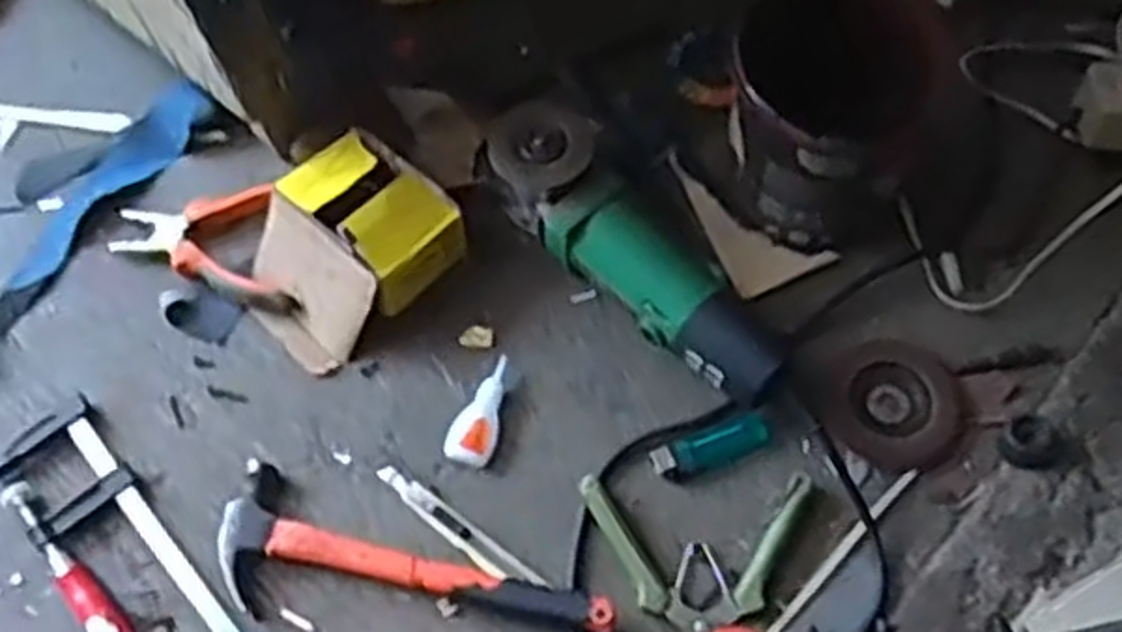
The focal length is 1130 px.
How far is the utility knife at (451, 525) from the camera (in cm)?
75.8
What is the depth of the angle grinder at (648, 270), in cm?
80.4
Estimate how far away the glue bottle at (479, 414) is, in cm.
79.1
